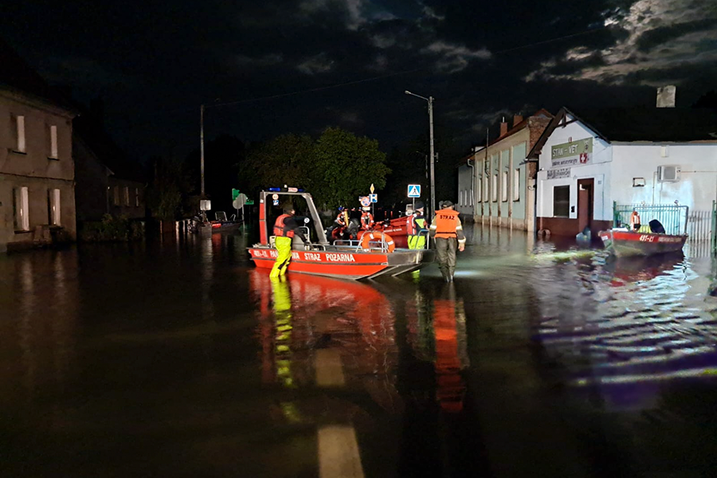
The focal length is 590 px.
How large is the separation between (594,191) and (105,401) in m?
24.8

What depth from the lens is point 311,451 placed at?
4.27 metres

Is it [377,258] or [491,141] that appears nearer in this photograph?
[377,258]

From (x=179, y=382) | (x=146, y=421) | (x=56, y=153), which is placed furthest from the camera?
(x=56, y=153)

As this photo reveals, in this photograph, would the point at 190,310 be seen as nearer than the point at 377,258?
Yes

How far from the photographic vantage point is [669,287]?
11914 millimetres

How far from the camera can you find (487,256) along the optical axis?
62.5ft

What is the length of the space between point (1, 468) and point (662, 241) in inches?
711

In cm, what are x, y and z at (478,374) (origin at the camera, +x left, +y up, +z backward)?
(-125, -141, -611)

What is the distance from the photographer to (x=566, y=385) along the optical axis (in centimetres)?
568

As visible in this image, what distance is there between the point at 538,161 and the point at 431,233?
62.3ft

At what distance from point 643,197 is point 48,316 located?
2300 cm

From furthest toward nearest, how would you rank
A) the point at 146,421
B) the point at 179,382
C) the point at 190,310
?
the point at 190,310 > the point at 179,382 > the point at 146,421

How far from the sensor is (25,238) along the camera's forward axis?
22.8 m

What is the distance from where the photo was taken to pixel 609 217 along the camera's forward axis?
2470cm

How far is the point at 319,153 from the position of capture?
4966 cm

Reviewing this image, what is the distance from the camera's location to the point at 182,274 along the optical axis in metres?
15.0

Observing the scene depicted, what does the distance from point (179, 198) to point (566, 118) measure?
23650 mm

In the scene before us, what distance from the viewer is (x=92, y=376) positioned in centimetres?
614

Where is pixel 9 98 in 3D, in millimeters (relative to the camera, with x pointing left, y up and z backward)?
(12998, 5244, -21891)

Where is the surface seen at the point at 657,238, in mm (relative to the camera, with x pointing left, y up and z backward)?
(-8958, 12, -17578)

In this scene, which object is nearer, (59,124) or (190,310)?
(190,310)

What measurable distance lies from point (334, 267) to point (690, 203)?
59.6 feet
